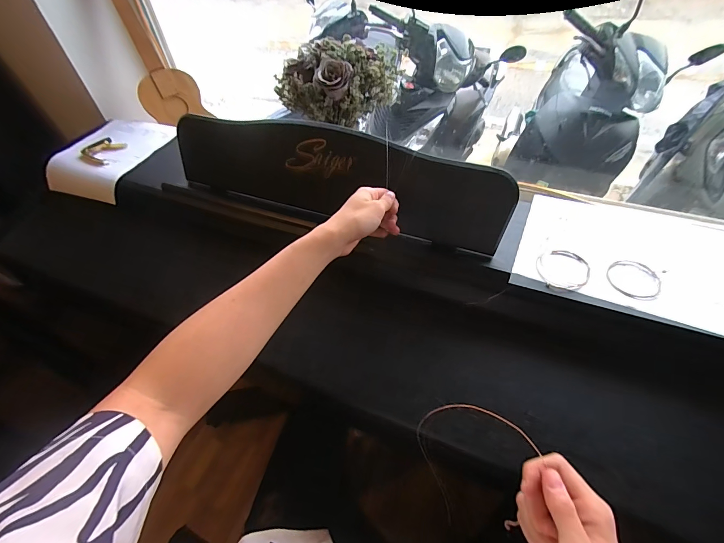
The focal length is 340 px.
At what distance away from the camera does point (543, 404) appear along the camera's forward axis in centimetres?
44.5

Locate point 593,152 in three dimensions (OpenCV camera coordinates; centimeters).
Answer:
(82.9, -42.7, 121.2)

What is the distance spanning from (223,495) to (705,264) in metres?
1.285

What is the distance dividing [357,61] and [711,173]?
3.977 ft

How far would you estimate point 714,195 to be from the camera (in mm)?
1060

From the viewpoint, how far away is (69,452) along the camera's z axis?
8.96 inches

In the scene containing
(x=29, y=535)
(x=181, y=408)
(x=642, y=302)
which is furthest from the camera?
(x=642, y=302)

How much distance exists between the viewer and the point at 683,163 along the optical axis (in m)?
1.170

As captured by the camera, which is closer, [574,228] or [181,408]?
[181,408]

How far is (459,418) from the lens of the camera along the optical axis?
445 mm

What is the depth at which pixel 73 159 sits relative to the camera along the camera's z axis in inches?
30.15

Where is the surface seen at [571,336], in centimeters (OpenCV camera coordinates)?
(28.6, 8.8, 46.1)

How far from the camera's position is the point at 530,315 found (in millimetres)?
469

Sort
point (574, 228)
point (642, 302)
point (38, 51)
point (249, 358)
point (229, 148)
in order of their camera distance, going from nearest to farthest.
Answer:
1. point (249, 358)
2. point (642, 302)
3. point (574, 228)
4. point (229, 148)
5. point (38, 51)

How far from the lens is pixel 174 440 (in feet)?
0.987

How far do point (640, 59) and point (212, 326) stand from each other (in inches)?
58.35

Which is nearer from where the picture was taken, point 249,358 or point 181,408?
point 181,408

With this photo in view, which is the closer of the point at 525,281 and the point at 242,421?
the point at 525,281

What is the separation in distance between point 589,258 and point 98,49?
1.205 meters

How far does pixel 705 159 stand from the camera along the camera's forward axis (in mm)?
1099

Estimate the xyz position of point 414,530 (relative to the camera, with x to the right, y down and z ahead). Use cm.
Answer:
(13.2, 64.7, 84.4)

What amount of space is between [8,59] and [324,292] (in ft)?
3.848

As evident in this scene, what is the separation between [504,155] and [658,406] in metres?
1.334
